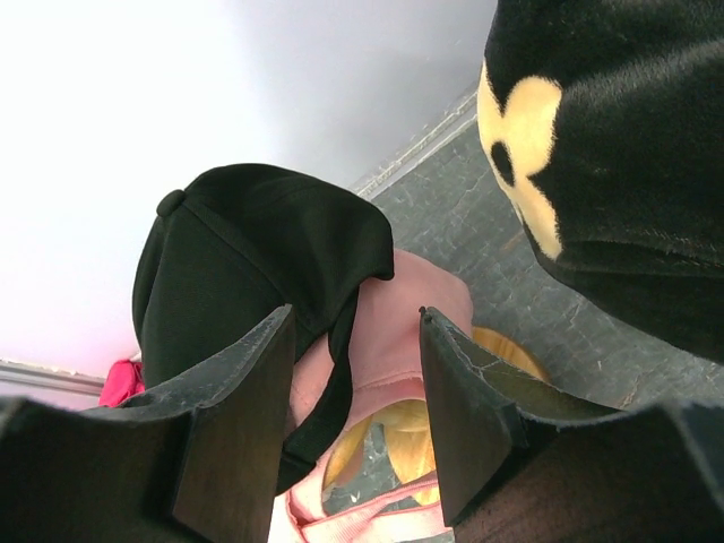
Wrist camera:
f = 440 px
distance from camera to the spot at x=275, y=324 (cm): 12.5
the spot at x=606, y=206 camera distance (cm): 18.3
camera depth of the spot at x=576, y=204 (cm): 19.6
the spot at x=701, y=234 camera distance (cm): 16.0
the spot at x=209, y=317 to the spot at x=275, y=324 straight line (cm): 9.8
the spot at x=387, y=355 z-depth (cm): 19.3
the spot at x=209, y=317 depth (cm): 21.0
